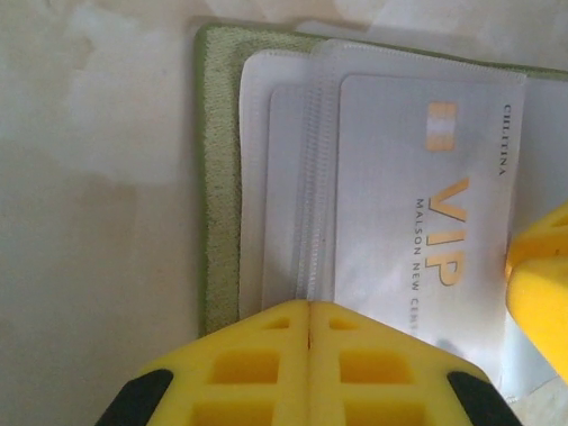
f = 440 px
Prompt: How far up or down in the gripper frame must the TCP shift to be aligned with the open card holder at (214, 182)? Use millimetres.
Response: up by 31 mm

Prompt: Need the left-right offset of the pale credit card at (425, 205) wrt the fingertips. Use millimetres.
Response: right by 27 mm

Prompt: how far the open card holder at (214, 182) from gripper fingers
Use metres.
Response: 0.036 m

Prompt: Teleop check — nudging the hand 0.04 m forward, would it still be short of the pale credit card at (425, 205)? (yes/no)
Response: no

